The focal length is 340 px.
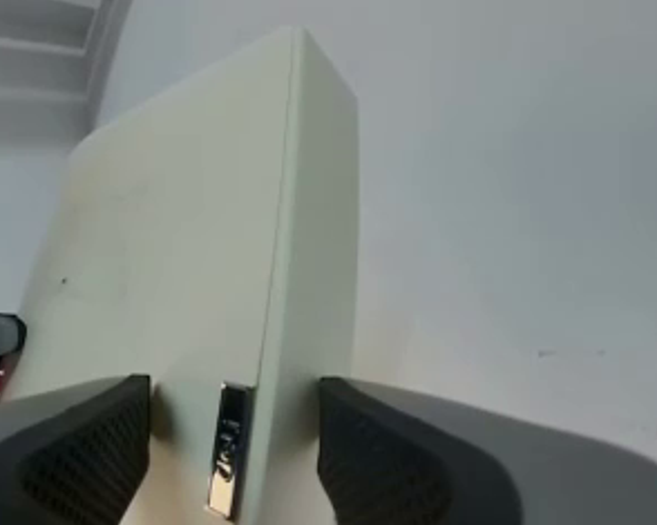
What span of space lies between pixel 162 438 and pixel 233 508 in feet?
0.12

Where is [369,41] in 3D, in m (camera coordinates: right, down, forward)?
(0.062, -0.257, 0.359)

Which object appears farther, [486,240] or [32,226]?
[32,226]

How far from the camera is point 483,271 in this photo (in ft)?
1.18

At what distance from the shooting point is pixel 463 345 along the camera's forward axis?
38.3cm

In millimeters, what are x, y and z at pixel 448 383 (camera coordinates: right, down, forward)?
(140, 139, 399)

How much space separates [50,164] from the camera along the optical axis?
2.369ft

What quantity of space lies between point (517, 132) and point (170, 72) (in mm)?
604

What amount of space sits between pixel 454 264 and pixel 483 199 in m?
0.07

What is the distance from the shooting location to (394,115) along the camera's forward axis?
0.37 metres

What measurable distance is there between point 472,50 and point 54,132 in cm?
105.1

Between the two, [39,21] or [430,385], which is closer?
[430,385]

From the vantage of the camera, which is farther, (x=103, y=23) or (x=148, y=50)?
(x=103, y=23)

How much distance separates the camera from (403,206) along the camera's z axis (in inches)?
15.28

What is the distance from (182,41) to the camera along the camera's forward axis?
1.698ft

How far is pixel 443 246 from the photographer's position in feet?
1.23

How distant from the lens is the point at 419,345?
0.41 meters
